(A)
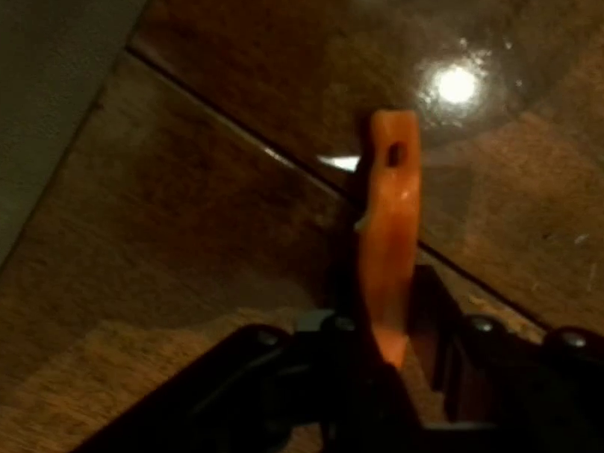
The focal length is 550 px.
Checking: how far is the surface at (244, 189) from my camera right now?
The surface at (244, 189) sits about 6.1 inches away.

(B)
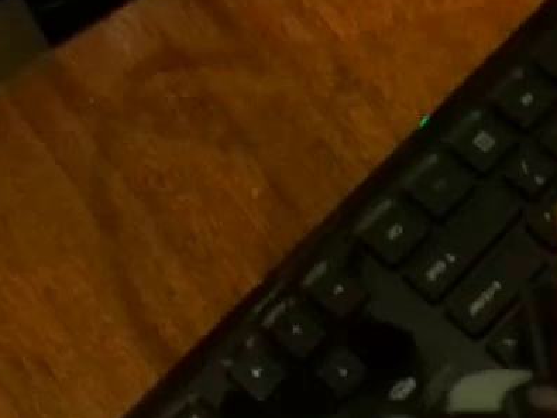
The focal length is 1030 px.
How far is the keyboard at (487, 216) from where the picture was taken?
About 14.2 inches.

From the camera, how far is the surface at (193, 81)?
Around 16.0 inches.

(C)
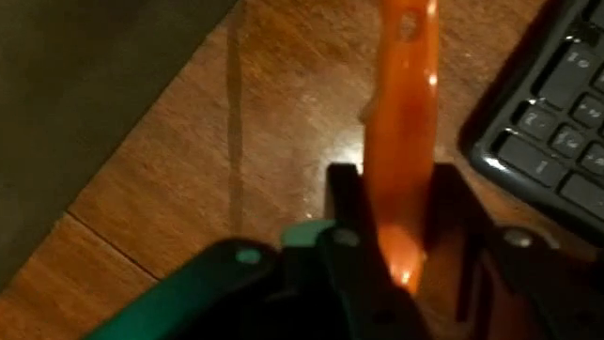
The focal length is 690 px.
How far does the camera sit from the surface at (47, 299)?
The camera is 15.7 inches from the surface at (47, 299).

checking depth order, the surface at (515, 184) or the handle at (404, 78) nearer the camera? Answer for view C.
Looks like the handle at (404, 78).

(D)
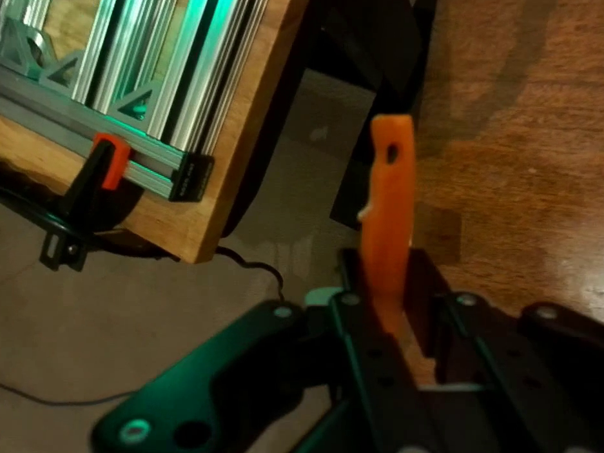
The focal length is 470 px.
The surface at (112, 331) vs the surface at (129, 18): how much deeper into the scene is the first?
Around 40.4 inches, I think.

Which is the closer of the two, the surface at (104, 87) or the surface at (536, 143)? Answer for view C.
Looks like the surface at (536, 143).

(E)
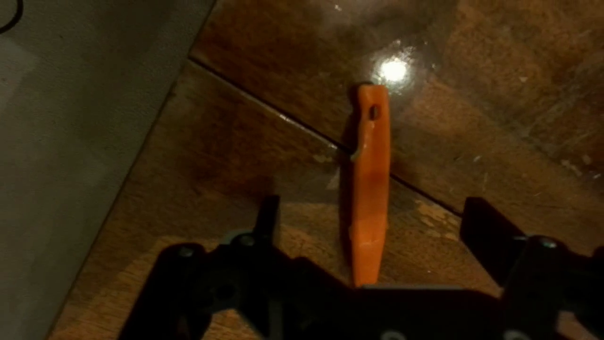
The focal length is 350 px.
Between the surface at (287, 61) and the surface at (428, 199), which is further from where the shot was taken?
My answer is the surface at (428, 199).

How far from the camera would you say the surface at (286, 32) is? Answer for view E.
Close to 5.5 inches.

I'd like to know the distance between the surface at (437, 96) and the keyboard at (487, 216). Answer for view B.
Around 2.4 inches.

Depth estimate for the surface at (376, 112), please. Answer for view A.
About 5.9 inches.

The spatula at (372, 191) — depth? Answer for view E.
6.3 inches, roughly.

